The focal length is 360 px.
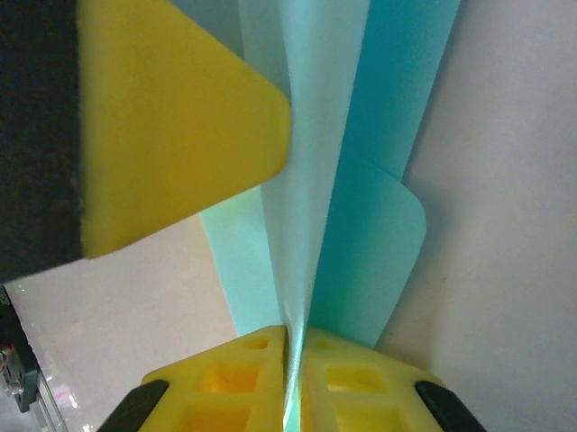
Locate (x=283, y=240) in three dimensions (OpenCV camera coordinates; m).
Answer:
(-0.001, 0.006, 0.092)

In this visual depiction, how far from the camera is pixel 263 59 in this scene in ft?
0.307

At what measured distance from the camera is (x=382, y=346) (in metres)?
0.081

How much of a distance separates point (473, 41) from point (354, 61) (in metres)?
0.021

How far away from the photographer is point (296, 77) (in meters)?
0.076

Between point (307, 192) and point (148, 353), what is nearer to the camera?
point (307, 192)

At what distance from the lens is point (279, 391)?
0.062 meters

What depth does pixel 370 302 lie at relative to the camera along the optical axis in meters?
0.081

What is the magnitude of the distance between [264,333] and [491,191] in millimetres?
57

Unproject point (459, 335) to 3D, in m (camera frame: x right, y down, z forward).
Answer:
(0.034, 0.024, 0.069)

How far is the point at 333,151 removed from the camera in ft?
0.250

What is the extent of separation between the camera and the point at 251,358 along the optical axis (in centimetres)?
7.2

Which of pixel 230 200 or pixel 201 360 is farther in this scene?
pixel 230 200

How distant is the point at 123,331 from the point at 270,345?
12.7cm

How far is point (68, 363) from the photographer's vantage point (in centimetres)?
24.2

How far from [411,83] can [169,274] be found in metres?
0.111

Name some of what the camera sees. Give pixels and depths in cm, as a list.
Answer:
- paper plane (361, 243): 7.9 cm

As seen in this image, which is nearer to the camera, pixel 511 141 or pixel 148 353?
pixel 511 141
